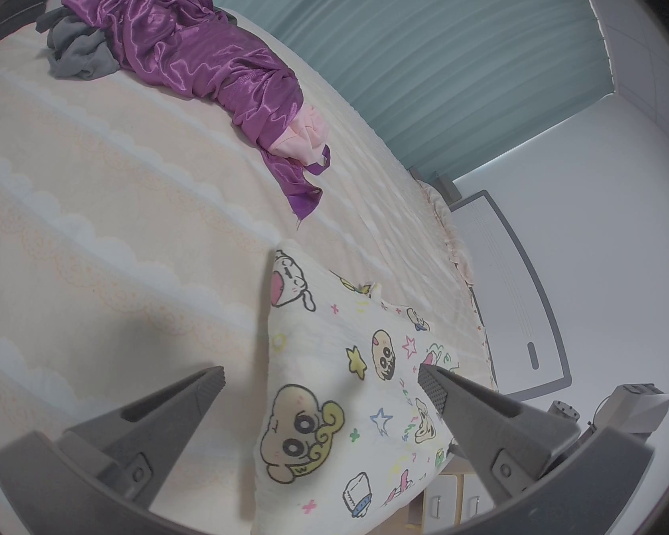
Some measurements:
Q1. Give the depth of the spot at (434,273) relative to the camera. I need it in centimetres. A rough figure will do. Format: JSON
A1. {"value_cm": 58}

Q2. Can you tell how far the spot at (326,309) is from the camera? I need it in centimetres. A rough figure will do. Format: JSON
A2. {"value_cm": 13}

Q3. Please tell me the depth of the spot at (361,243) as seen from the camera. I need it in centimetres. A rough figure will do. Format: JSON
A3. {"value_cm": 30}

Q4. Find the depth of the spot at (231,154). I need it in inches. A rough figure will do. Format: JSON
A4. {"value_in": 7}

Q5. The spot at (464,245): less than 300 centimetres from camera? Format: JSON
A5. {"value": true}

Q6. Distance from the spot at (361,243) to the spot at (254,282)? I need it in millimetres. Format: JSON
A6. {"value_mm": 189}

